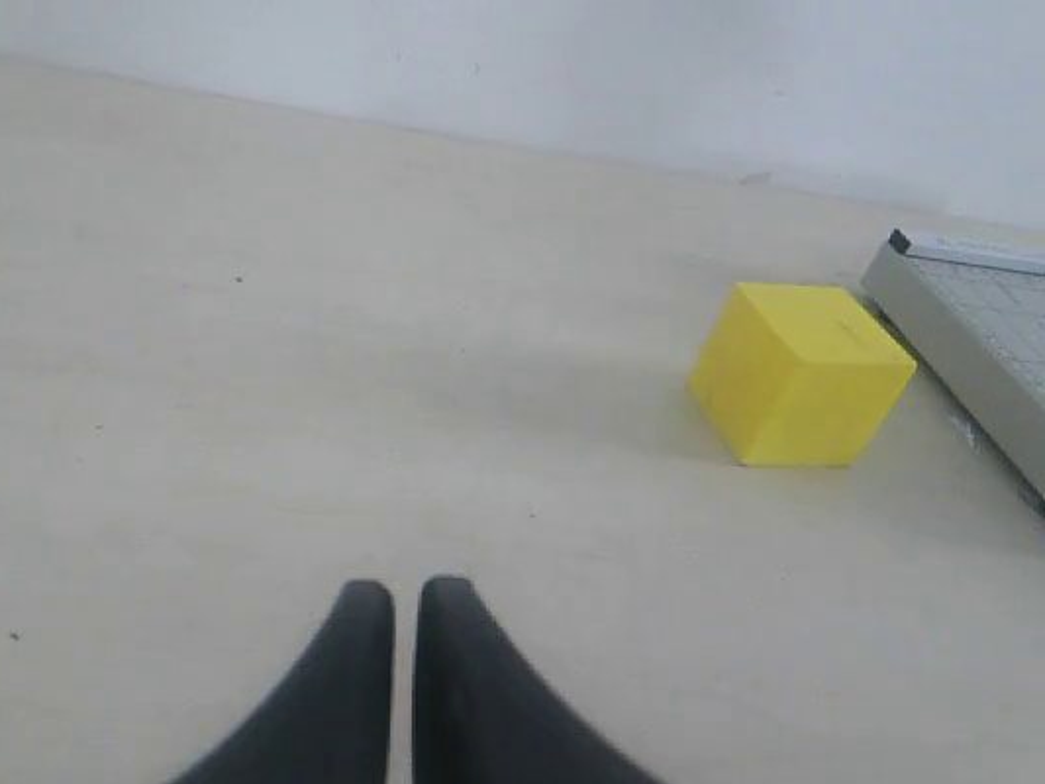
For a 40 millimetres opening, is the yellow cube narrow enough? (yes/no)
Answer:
no
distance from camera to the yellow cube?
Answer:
roughly 411 millimetres
